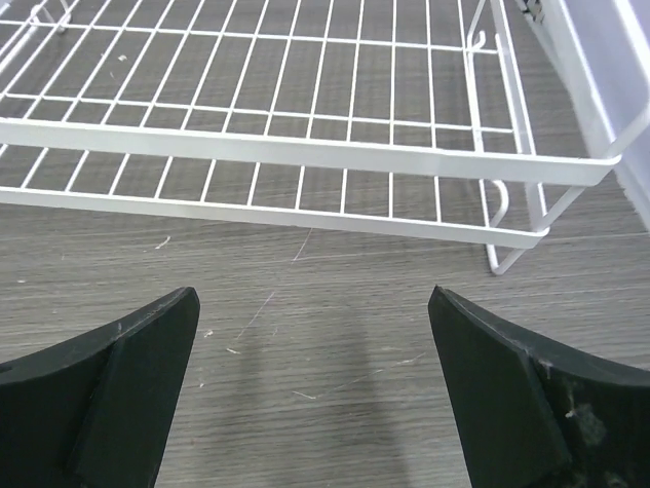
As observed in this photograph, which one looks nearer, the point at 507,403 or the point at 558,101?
the point at 507,403

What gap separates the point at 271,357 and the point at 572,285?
0.192m

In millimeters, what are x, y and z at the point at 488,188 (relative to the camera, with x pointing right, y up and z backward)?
(118, 40, -293)

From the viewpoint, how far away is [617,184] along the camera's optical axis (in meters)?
0.299

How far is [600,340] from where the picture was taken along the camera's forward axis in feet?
0.775

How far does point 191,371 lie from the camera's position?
8.70 inches

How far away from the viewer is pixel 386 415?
0.212 metres

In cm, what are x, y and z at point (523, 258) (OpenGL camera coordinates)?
(12.9, -0.9, -26.4)

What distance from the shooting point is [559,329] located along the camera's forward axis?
0.239 metres

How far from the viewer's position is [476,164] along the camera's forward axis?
167mm

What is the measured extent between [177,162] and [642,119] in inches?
10.75

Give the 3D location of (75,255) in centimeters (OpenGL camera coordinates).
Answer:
(-16.2, -0.7, -25.7)

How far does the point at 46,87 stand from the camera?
33.9 cm

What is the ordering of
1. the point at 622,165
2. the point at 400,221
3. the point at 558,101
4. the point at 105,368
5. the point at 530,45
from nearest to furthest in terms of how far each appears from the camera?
the point at 105,368 < the point at 400,221 < the point at 622,165 < the point at 558,101 < the point at 530,45

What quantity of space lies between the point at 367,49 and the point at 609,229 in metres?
0.251

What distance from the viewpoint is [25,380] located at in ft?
0.211

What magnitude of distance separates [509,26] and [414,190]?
24.0cm

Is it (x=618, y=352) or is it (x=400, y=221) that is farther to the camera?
(x=618, y=352)

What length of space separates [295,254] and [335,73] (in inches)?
7.36

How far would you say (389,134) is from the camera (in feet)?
1.051

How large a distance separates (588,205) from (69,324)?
0.351 m

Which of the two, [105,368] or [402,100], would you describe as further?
[402,100]

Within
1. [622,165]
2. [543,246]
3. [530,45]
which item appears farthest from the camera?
[530,45]
